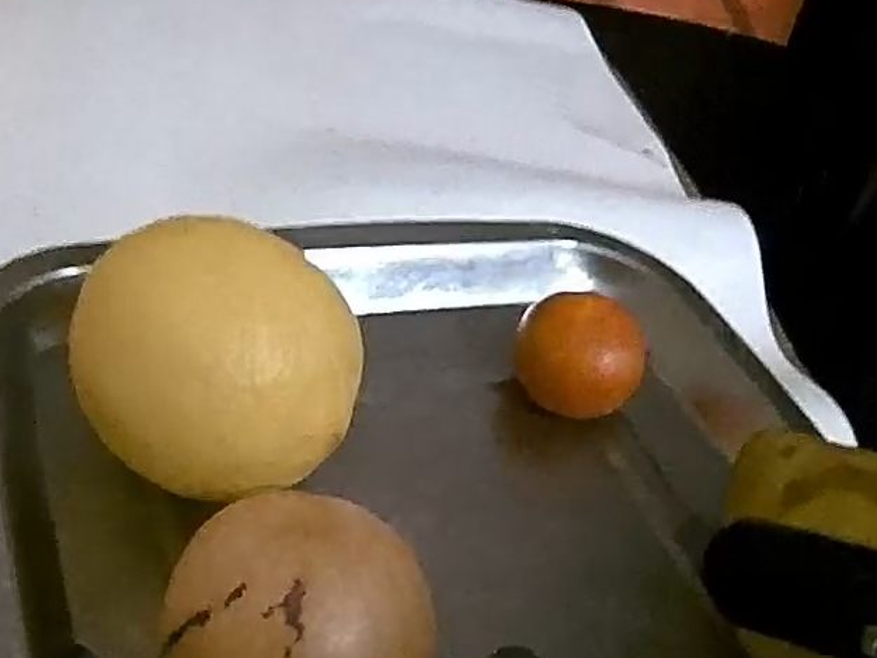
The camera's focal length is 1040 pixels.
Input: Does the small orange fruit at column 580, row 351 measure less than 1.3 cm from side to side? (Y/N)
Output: N.
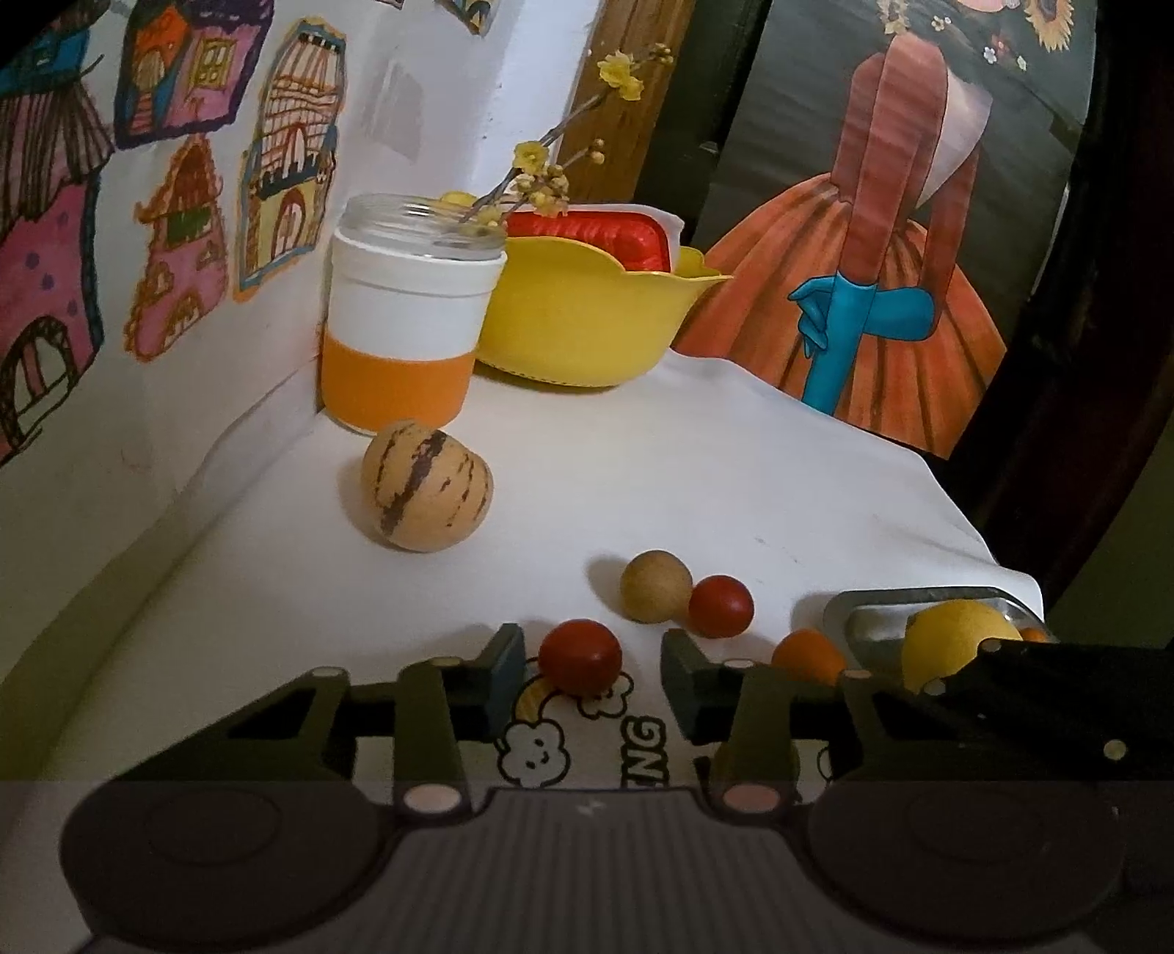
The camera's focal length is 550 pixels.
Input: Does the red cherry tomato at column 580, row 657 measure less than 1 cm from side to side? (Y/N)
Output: N.
